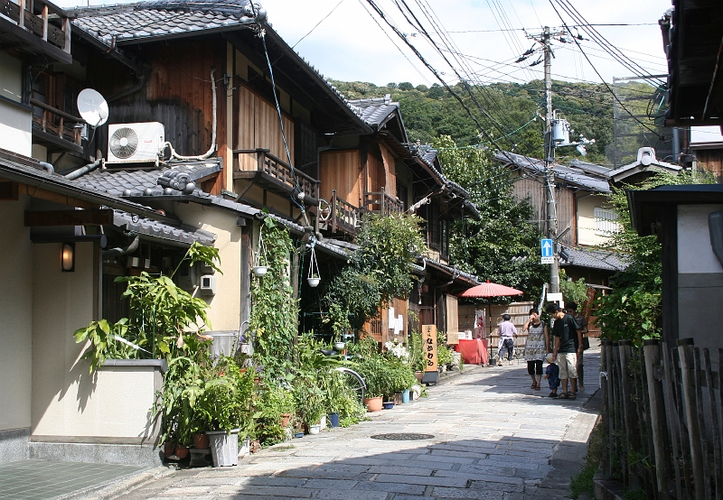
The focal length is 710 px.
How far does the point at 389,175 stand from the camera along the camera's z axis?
2198 cm

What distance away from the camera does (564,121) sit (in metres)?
23.6

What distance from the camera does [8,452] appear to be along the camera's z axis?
872 cm

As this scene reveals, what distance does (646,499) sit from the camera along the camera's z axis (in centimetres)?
606

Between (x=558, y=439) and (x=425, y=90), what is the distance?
143 feet

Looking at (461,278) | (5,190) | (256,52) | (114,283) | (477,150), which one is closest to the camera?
(5,190)

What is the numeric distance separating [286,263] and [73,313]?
4467mm

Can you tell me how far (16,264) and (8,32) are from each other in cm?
320

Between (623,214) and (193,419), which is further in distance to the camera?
(623,214)

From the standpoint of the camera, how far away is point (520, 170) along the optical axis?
126 ft

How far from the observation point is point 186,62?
46.0ft

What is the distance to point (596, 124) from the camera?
53.8 meters

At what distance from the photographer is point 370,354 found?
15719 millimetres

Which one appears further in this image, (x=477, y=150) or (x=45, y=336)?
(x=477, y=150)

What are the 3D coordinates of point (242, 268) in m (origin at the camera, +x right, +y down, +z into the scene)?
(-2.07, 0.32, 12.36)

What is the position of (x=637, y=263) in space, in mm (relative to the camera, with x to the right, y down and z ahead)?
(5709, 290, 14688)

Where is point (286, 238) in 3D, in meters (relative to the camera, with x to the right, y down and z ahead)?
(-1.36, -0.21, 12.92)

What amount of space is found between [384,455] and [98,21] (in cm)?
1102

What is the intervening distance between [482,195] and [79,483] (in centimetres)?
2992

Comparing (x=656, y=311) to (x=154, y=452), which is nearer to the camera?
(x=154, y=452)

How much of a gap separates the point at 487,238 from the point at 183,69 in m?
23.2

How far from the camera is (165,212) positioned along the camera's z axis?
40.5ft

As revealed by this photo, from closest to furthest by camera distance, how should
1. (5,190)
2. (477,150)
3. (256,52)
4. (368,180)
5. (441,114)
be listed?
(5,190)
(256,52)
(368,180)
(477,150)
(441,114)
